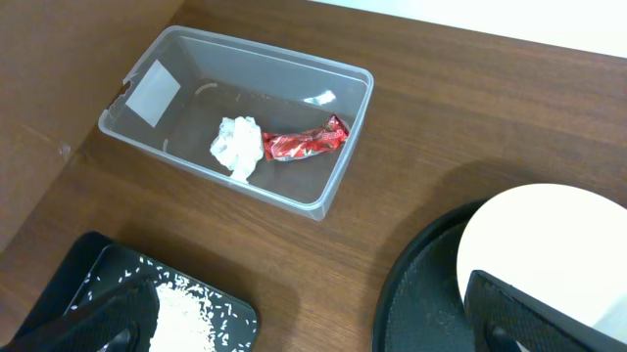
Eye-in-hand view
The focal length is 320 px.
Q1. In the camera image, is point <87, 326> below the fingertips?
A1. Yes

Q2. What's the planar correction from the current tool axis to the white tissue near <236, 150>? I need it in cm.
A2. left by 10.6 and down by 8.5

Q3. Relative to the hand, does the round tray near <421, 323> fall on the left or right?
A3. right

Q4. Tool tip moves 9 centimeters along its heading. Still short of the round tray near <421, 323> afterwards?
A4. Yes

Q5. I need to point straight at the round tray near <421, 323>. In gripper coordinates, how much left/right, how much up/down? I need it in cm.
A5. right by 12.0 and down by 23.0

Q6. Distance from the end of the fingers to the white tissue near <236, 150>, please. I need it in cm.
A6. 36.0

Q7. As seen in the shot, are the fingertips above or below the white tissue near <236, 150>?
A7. Below

